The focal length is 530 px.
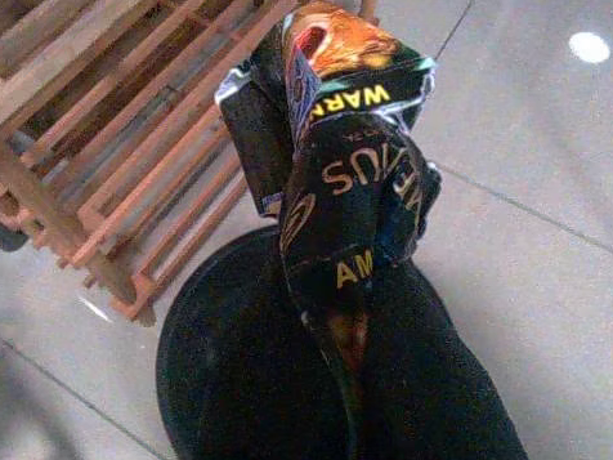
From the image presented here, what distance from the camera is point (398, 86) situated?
0.275ft

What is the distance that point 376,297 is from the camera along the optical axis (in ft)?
0.22

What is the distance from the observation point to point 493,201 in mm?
775

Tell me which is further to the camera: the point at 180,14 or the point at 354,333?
the point at 180,14

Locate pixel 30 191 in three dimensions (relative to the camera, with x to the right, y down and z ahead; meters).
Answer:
(-0.203, -0.028, 0.373)

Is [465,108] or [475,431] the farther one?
[465,108]

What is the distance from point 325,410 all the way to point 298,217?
2.4 cm

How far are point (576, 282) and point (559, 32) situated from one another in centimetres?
44.7

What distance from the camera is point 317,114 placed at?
0.265 feet

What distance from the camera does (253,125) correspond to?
132 mm

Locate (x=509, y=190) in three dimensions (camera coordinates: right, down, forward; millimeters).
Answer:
(301, -59, 783)

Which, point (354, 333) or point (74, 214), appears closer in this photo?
point (354, 333)

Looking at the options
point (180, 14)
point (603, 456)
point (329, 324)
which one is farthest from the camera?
point (603, 456)

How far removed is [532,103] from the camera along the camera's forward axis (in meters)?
0.84

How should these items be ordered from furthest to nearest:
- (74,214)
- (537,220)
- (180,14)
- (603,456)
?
(537,220), (603,456), (180,14), (74,214)

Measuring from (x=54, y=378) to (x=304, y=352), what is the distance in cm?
69.1

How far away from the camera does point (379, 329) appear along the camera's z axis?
0.213ft

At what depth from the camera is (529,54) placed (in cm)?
87.6

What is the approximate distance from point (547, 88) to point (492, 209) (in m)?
0.25

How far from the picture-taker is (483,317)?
2.322 feet

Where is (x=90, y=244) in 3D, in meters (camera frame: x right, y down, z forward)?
(-0.187, 0.012, 0.444)

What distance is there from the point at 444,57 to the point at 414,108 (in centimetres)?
85.6
